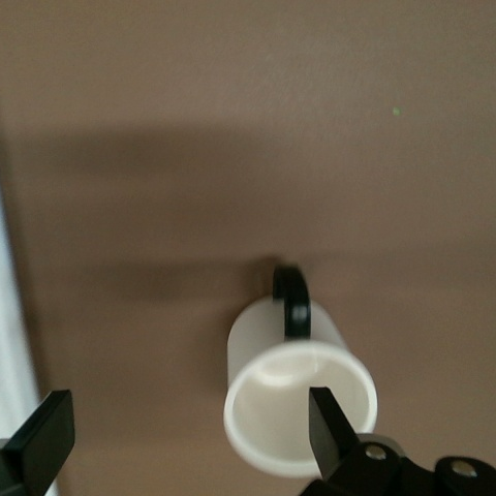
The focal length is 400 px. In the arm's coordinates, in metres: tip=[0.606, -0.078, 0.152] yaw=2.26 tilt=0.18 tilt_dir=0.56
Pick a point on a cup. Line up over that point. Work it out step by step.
Cup: at (287, 348)
Where the gripper would land: (205, 269)
Gap right in the picture: about 0.053 m
Gap up in the picture: about -0.024 m
Picture right, in the arm's axes = (cos(yaw), sin(yaw)) = (cos(2.26), sin(2.26)) = (-0.636, 0.772)
Picture up, in the arm's axes = (-sin(yaw), cos(yaw)) = (-0.772, -0.636)
Move = gap right * picture right + gap up * picture up = 0.053 * (-0.636, 0.772) + (-0.024) * (-0.772, -0.636) = (-0.015, 0.056) m
Target = tip + move = (0.606, -0.078) + (-0.015, 0.056) = (0.591, -0.022) m
Length of the move = sqrt((-0.015)^2 + 0.056^2) = 0.058 m
Lined up already (within 0.02 m)? 0.058 >= 0.02, so no
